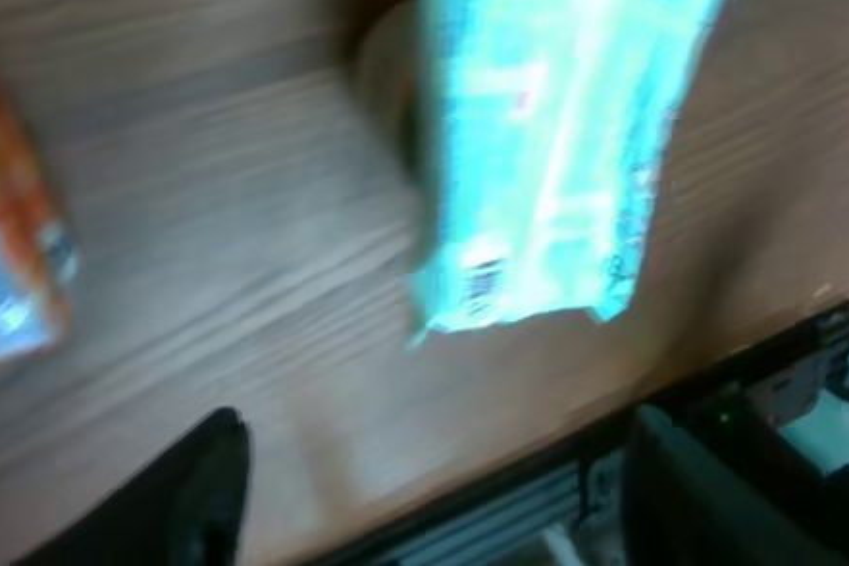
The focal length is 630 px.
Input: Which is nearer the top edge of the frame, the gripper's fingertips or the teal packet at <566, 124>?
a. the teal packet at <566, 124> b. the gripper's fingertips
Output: a.
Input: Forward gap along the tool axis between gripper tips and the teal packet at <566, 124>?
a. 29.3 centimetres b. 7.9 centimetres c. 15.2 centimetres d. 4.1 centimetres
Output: b.
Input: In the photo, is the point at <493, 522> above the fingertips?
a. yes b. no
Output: b.
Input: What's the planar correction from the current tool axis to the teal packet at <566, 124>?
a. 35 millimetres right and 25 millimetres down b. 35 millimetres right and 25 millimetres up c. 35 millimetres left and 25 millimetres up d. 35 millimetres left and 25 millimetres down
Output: b.
